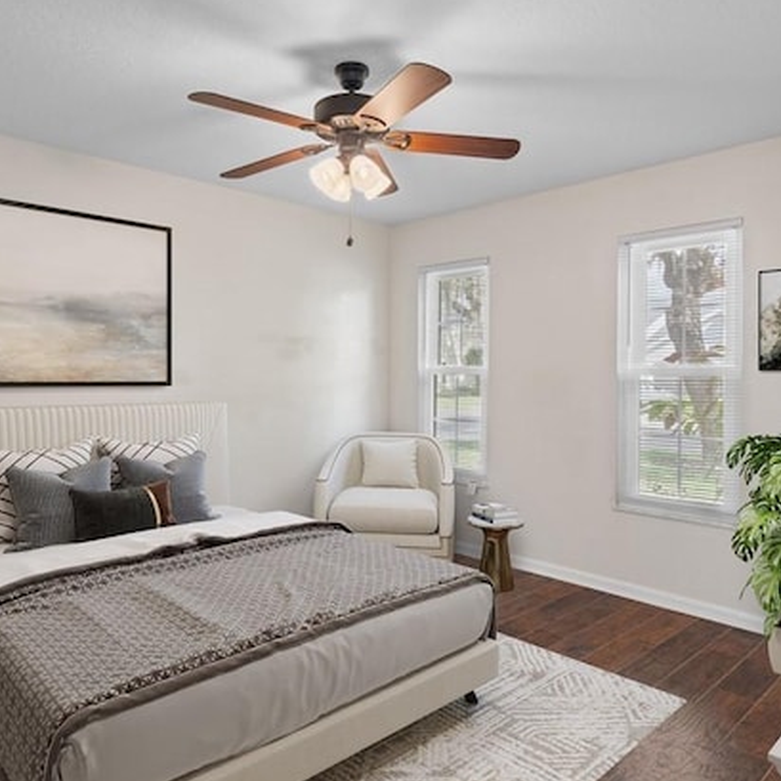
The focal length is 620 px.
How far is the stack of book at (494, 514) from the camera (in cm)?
428.5
